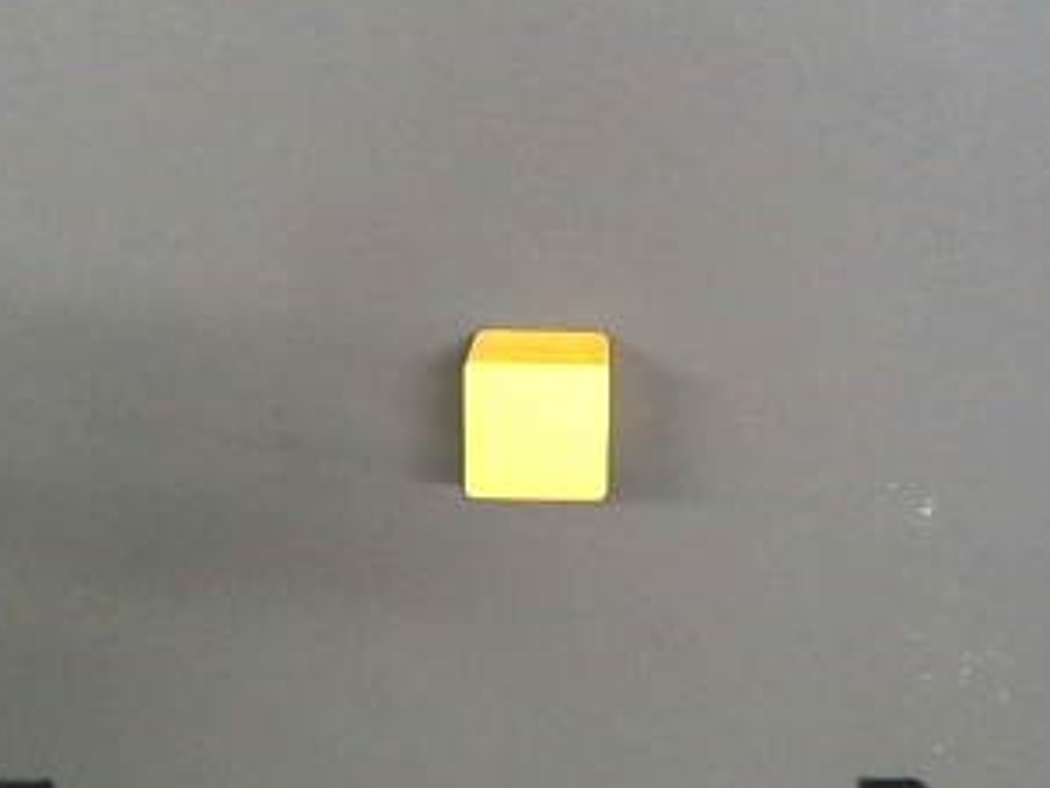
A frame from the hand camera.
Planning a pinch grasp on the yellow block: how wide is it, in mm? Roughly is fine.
~49 mm.
